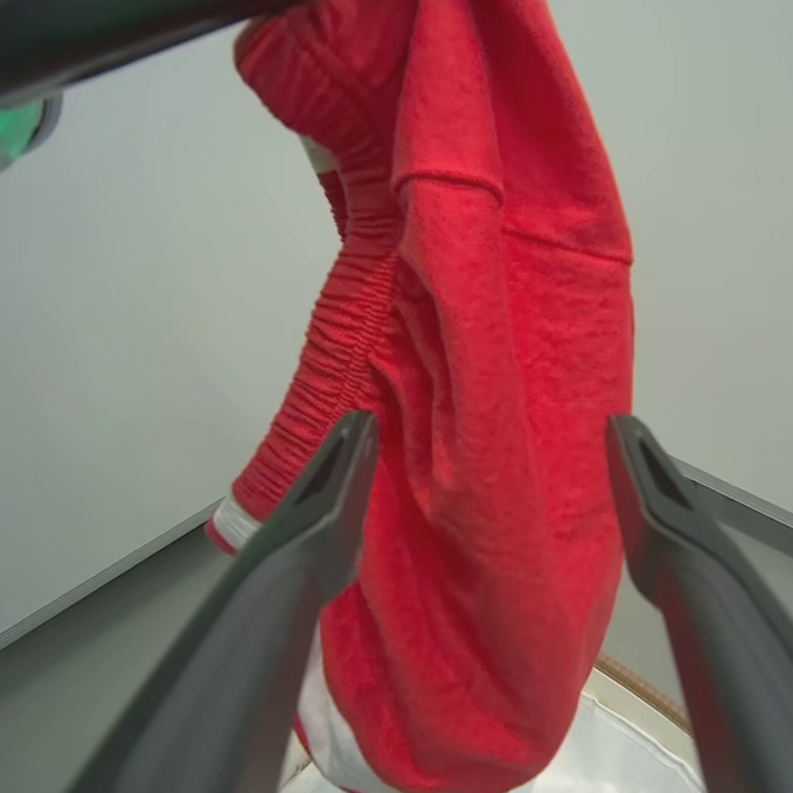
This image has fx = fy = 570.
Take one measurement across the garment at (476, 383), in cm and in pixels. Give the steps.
Physical size: about 8.4 cm
Endpoints: (296, 374), (630, 392)
Apparent size = sqrt((630 - 296)^2 + (392 - 374)^2) = 334 px
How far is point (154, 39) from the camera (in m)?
0.089
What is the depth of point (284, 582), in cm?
7.5
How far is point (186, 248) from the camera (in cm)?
50.0
